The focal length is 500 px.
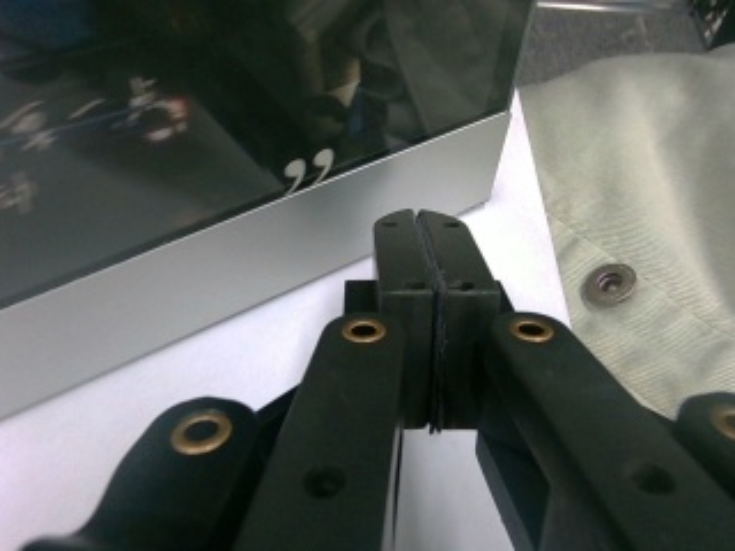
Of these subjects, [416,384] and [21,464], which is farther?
[21,464]

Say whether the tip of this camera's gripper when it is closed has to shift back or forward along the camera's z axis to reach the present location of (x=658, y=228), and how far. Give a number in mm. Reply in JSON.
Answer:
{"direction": "forward", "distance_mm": 73}

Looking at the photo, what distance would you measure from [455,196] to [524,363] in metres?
0.07

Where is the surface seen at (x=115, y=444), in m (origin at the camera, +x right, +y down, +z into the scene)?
(-0.055, 0.037, 0.110)

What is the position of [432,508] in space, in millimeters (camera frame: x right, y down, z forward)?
(14, 50, 106)

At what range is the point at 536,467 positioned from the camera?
0.07 m

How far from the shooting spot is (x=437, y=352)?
83mm

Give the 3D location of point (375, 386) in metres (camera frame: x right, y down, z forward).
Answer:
(0.001, 0.014, 0.063)

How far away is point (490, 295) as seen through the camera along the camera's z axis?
0.08 m

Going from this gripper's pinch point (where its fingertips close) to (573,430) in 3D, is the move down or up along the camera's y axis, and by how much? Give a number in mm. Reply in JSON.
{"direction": "down", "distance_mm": 22}

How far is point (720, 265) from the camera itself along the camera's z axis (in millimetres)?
167

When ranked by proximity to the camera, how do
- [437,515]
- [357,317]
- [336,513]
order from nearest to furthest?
1. [336,513]
2. [357,317]
3. [437,515]

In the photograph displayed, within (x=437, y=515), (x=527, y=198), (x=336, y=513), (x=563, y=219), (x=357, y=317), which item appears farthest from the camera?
(x=563, y=219)

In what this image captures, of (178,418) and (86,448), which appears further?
(86,448)

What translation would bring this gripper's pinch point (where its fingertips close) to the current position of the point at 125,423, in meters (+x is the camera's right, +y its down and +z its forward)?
(-0.062, 0.037, 0.004)

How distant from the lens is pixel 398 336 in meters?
0.07

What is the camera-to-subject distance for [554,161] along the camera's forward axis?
207 mm

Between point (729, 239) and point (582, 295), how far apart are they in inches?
2.13

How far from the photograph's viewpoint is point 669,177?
19.1 cm

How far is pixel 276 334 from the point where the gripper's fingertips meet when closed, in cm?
3.8

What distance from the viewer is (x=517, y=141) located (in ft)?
0.48

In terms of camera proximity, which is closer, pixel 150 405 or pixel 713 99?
pixel 150 405

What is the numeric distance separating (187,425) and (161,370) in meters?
0.06

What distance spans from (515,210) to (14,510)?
0.13 metres

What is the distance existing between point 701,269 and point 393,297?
14.2 cm

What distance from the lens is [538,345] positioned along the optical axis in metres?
0.07
